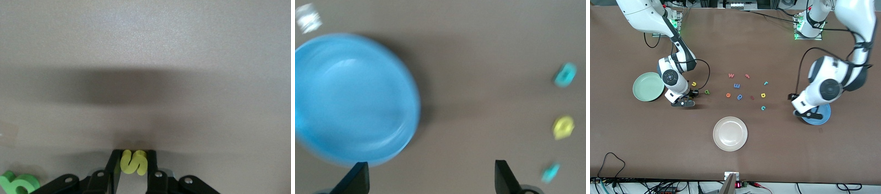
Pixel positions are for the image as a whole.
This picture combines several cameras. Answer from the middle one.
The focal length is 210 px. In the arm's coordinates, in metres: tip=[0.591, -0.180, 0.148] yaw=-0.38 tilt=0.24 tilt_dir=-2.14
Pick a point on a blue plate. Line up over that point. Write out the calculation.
Blue plate: at (348, 98)
Going straight down, the gripper lands at: (444, 93)
Offset right in the picture ~ -0.140 m
Offset up in the picture ~ -0.005 m
Picture right, in the arm's axes = (cos(yaw), sin(yaw)) = (cos(-0.38), sin(-0.38)) = (0.929, -0.371)
Picture up, in the arm's axes = (-sin(yaw), cos(yaw)) = (0.371, 0.929)
Move = offset right * picture right + offset up * picture up = -0.140 * (0.929, -0.371) + (-0.005) * (0.371, 0.929) = (-0.132, 0.047) m
Goal = tip + move = (0.591, -0.180) + (-0.132, 0.047) = (0.459, -0.133) m
Length of the move = sqrt((-0.132)**2 + 0.047**2) = 0.140 m
Lined up to begin with (within 0.02 m)? 0.140 >= 0.02, so no
